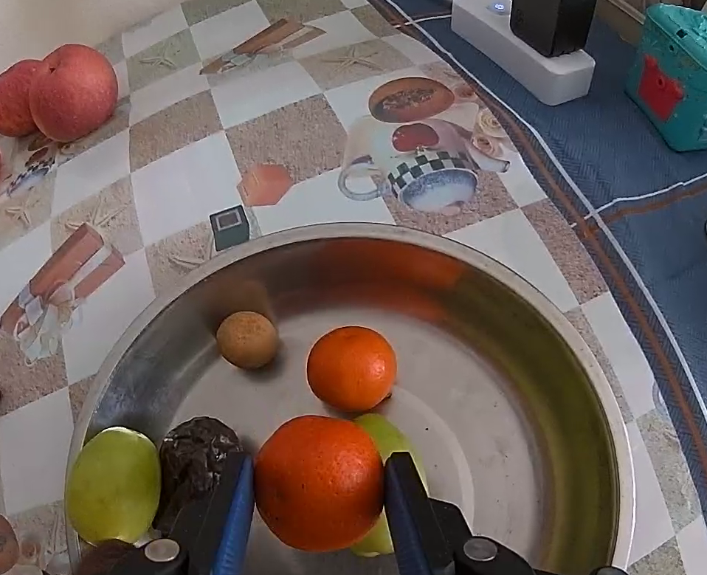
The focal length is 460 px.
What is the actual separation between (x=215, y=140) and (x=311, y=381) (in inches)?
6.72

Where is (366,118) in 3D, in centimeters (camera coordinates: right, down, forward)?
(0.9, -10.2, 26.1)

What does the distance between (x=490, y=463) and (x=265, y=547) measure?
0.342 feet

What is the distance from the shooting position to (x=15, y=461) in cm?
19.3

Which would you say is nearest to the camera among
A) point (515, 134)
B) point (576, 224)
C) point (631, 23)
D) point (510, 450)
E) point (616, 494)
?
point (616, 494)

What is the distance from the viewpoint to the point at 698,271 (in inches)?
8.34

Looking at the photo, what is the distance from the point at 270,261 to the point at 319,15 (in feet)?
0.880

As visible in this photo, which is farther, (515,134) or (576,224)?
(515,134)

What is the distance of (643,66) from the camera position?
9.63 inches

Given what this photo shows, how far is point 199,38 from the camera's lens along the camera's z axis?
347 mm

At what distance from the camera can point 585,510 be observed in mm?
148

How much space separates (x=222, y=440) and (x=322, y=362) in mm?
51

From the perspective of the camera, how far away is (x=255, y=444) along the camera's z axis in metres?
0.190

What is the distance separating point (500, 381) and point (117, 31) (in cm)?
47.8

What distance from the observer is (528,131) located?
0.806 ft

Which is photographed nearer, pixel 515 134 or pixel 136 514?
pixel 136 514

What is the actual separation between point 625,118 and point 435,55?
14.2 centimetres

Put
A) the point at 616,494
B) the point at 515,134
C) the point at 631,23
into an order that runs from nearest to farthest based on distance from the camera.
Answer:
the point at 616,494, the point at 515,134, the point at 631,23

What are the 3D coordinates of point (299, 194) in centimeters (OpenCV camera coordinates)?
(-2.9, -5.2, 24.6)

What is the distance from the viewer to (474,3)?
295 mm

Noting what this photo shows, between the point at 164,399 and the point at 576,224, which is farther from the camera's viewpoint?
the point at 576,224

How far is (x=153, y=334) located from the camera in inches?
7.41

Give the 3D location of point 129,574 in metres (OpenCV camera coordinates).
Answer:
(-0.039, 0.050, 0.061)
